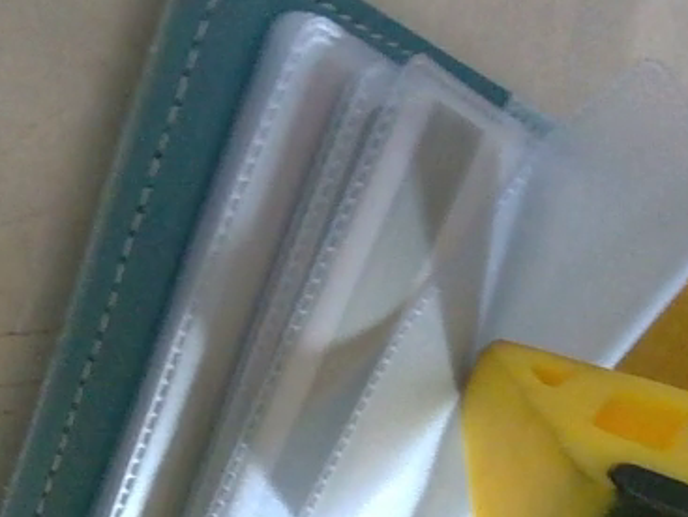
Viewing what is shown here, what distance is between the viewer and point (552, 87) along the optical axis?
127mm

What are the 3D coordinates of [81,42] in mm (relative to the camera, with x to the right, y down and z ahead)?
(-27, -22, 73)

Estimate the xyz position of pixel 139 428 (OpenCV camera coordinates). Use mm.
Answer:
(-26, 21, 89)

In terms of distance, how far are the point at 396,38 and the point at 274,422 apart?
0.178ft

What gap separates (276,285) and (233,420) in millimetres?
20

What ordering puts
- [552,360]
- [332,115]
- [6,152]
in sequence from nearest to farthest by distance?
[6,152]
[332,115]
[552,360]

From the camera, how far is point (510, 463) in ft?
0.342

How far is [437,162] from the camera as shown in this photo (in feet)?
0.343

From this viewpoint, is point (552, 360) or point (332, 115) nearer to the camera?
point (332, 115)

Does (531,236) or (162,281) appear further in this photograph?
(531,236)

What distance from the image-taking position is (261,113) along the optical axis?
85 mm

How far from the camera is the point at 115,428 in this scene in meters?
0.089

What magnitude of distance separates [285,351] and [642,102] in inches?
3.44

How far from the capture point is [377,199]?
3.91 inches

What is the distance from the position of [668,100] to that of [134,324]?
11.6 centimetres

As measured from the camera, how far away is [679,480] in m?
0.085

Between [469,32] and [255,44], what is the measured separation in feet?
0.126

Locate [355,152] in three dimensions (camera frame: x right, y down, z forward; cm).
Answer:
(0.1, -1.3, 9.5)

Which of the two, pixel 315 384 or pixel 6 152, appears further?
pixel 315 384

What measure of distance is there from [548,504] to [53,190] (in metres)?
0.069

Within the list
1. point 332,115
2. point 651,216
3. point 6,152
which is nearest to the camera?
point 6,152

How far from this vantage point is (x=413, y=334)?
0.115 metres

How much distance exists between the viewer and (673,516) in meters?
0.080
